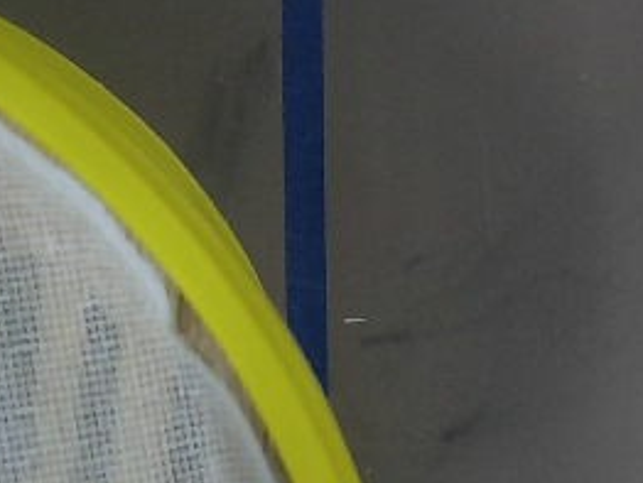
| depth reading for the point at (79,64) | 27.4 cm |
| far object the point at (219,376) vs the point at (538,467) | The point at (538,467) |
| camera range to the point at (222,8) | 27.7 cm |
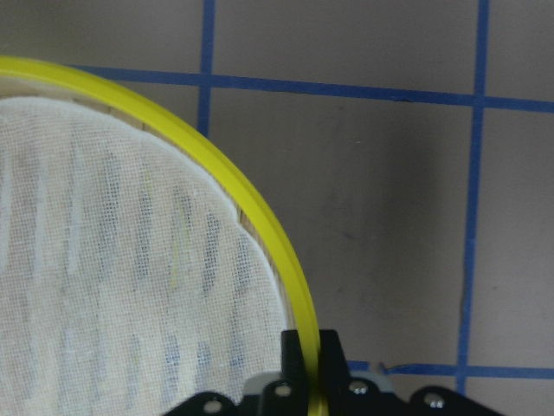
| depth reading for the point at (417,172) | 34.7 cm |
| far object the point at (332,141) vs the point at (205,337) | The point at (332,141) |
| camera range to the point at (56,357) | 17.0 cm |
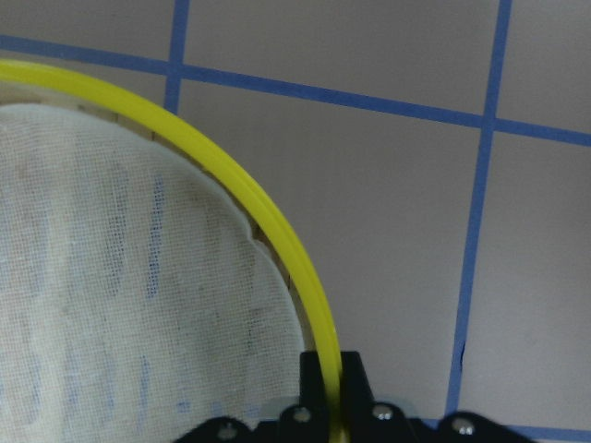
| depth reading for the point at (264,310) | 16.2 cm |
| far object the point at (95,325) vs the point at (386,371) | The point at (386,371) |
| camera range to the point at (377,397) | 32.6 cm |
